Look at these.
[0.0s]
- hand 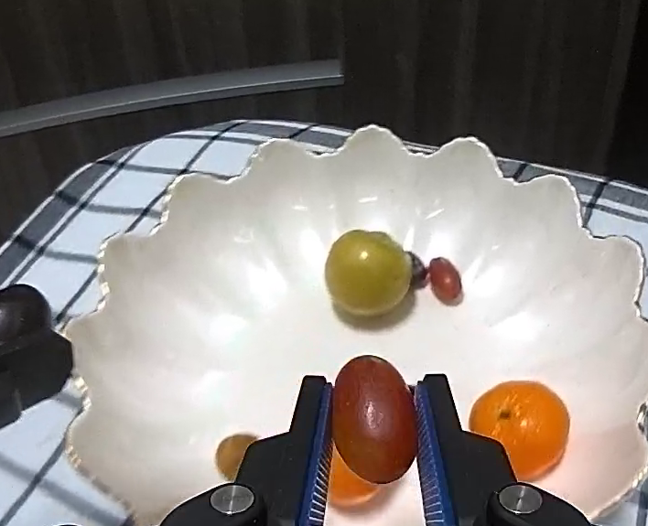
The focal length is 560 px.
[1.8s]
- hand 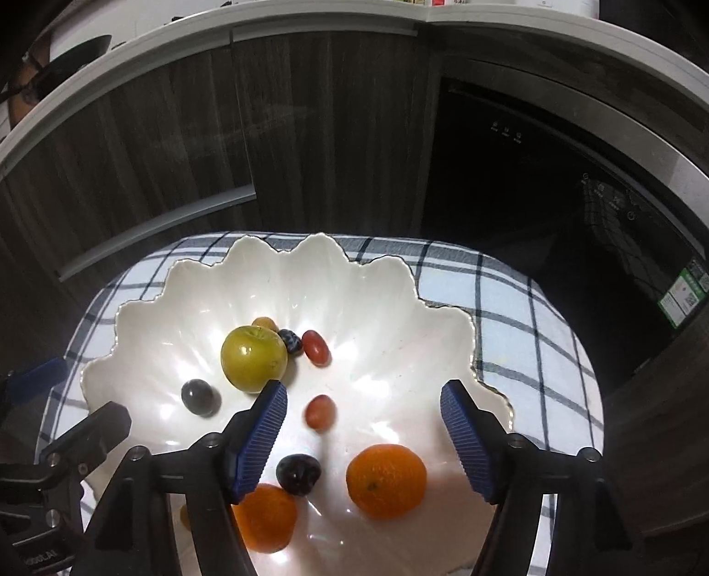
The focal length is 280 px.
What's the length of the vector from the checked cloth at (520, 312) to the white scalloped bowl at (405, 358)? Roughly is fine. ~14 centimetres
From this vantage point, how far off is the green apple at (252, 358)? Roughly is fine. Its depth is about 17 centimetres.
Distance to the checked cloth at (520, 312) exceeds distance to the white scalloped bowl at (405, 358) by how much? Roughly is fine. Estimated 5 centimetres.
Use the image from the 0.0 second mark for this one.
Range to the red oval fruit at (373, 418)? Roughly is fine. Estimated at 11 centimetres.
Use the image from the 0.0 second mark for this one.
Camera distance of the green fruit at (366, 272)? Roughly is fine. The green fruit at (366, 272) sits about 29 centimetres away.
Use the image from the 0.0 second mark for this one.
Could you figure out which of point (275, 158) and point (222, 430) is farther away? I'd go with point (275, 158).
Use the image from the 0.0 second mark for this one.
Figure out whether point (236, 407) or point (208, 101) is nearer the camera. Point (236, 407) is nearer.
